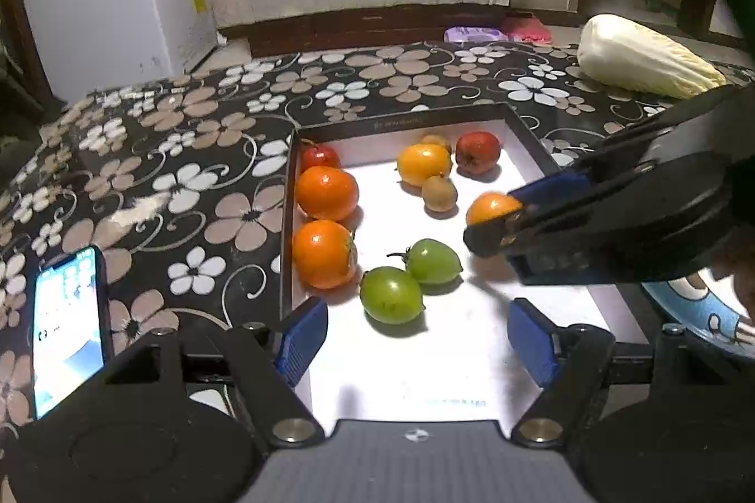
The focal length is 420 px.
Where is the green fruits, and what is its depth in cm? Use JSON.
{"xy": [390, 293], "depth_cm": 21.1}
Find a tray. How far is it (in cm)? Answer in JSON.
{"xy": [536, 148], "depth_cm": 29.0}
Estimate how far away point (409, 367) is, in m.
0.204
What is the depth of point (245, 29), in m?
1.657
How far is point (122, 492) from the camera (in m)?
0.037
